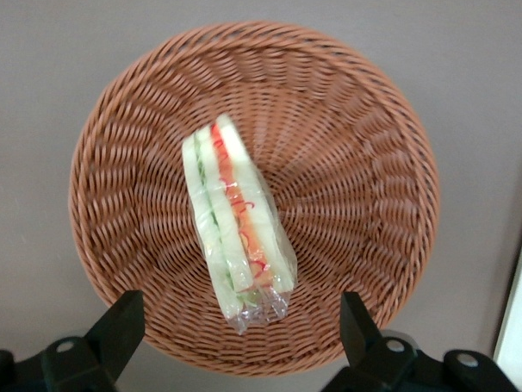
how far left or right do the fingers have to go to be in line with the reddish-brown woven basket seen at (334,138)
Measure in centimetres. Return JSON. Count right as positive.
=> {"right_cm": 7.0}
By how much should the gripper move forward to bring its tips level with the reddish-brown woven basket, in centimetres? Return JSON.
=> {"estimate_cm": 14.3}
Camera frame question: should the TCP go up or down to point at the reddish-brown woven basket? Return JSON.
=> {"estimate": "up"}
